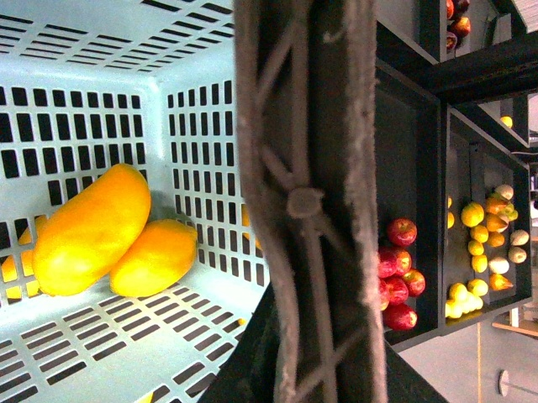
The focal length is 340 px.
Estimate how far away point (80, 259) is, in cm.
23.9
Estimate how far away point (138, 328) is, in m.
0.264
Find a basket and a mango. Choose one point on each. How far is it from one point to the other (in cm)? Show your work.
Basket: pixel (84, 336), depth ≈ 25.5 cm
Mango: pixel (91, 231), depth ≈ 24.1 cm
Offset across the image ≈ 8.3 cm
Depth offset = 25.5 − 24.1 = 1.4 cm
Straight-line distance = √(offset across the image² + depth offset²) = √(8.3² + 1.4²) = 8.4 cm
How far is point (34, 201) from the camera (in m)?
0.256
